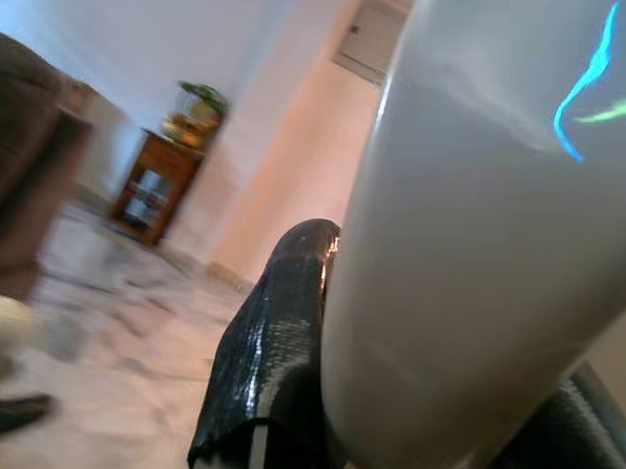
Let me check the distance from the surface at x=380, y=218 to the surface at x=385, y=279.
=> 0.4 inches
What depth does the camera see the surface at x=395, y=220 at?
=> 2.6 inches
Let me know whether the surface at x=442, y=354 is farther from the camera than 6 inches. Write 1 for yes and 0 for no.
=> 0
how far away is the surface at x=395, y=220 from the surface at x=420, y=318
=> 0.6 inches
